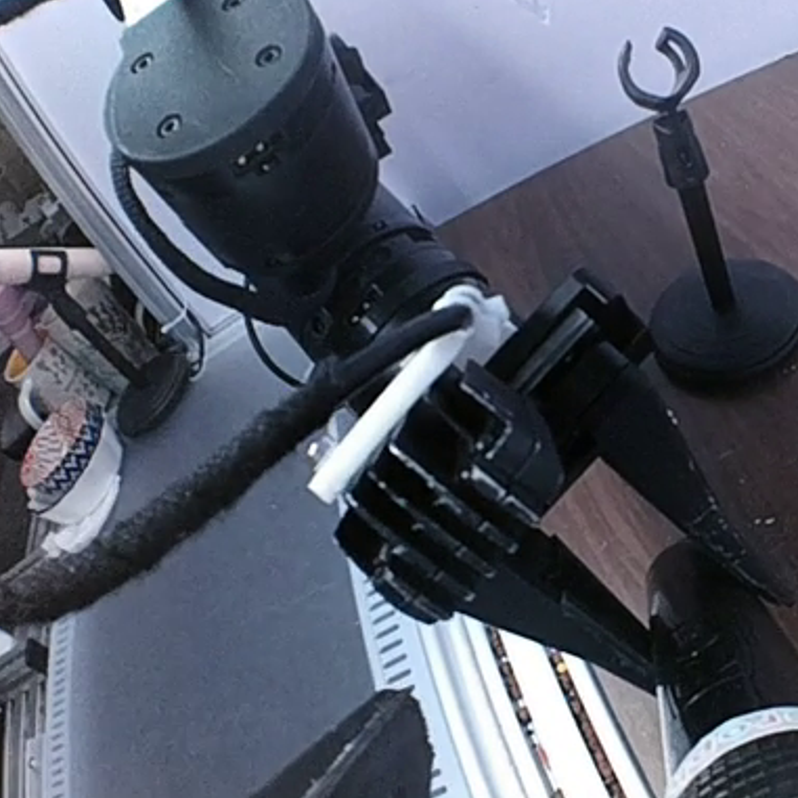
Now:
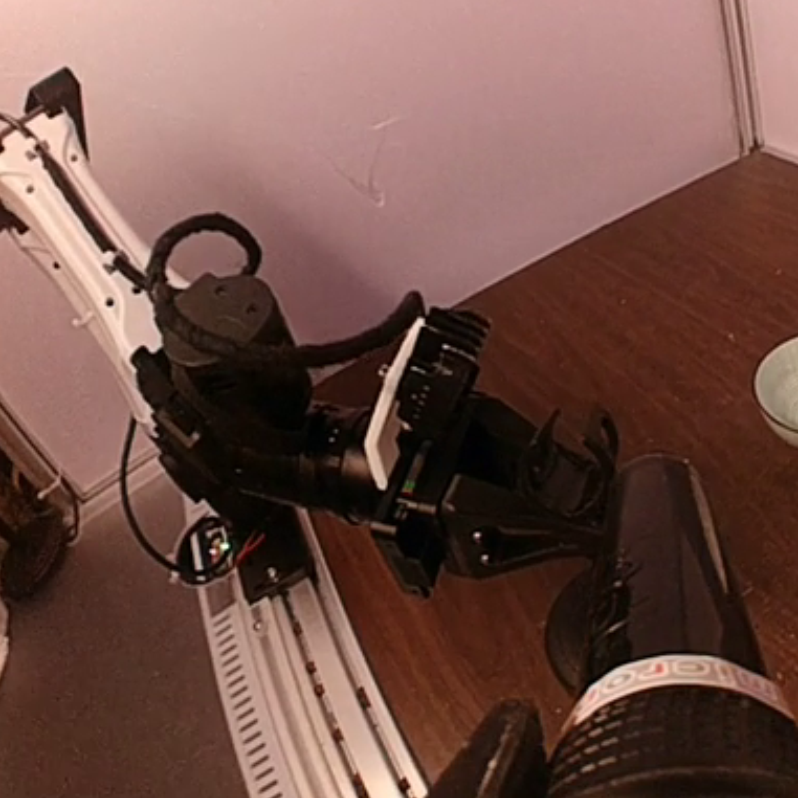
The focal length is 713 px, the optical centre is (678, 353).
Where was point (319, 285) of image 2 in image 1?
[476, 106]
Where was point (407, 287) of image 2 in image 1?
[572, 112]
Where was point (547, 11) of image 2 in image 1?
out of view
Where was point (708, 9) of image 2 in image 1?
out of view
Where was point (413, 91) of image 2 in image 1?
out of view
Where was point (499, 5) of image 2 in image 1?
out of view
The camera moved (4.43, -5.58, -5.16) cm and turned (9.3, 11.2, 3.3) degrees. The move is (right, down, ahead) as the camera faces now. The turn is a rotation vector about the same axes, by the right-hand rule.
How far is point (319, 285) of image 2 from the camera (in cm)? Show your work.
In image 1: (476, 106)
Lens distortion: too large to triangulate
Depth ≈ 72.4 cm
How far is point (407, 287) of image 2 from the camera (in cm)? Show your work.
In image 1: (572, 112)
Lens distortion: too large to triangulate
Depth ≈ 79.3 cm
